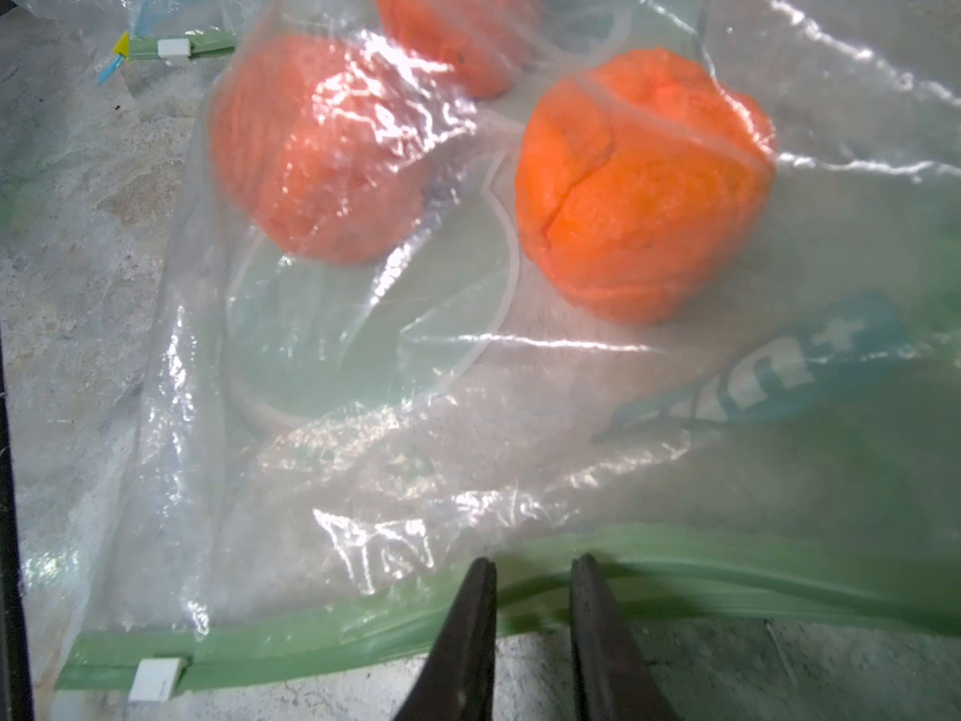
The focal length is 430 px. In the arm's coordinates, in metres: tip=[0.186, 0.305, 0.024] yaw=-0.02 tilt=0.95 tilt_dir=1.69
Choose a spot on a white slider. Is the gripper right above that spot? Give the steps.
White slider: pixel (157, 678)
Going straight down, the gripper lands at: (526, 579)
Error right in the picture ~ -0.104 m
Error up in the picture ~ -0.024 m
Picture right, in the arm's axes = (cos(yaw), sin(yaw)) = (cos(-0.02), sin(-0.02)) = (1.000, -0.020)
Picture up, in the arm's axes = (-sin(yaw), cos(yaw)) = (0.020, 1.000)
Move = error right * picture right + error up * picture up = -0.104 * (1.000, -0.020) + (-0.024) * (0.020, 1.000) = (-0.104, -0.022) m
Target = tip + move = (0.186, 0.305) + (-0.104, -0.022) = (0.082, 0.283) m
Distance to move = sqrt((-0.104)**2 + (-0.022)**2) = 0.106 m
Lined up (within 0.02 m)? 0.106 >= 0.02, so no
